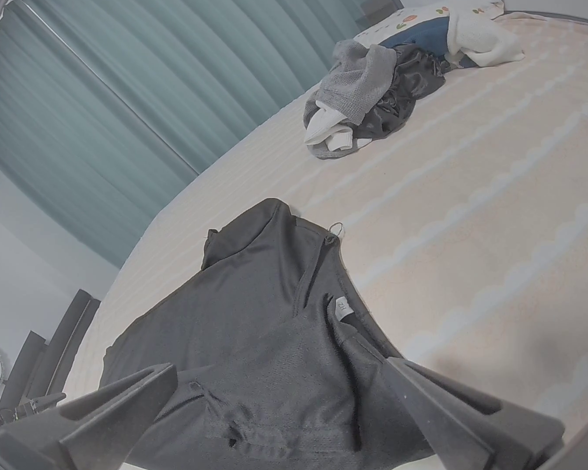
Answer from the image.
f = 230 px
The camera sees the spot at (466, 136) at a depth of 22.9 centimetres.
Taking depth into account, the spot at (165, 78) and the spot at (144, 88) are 17.0 centimetres apart.
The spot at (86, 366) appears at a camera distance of 48.5 centimetres.
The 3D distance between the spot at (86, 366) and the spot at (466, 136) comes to 106.9 centimetres.
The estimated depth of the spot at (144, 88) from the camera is 118.1 centimetres.
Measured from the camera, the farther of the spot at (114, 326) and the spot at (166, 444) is the spot at (114, 326).
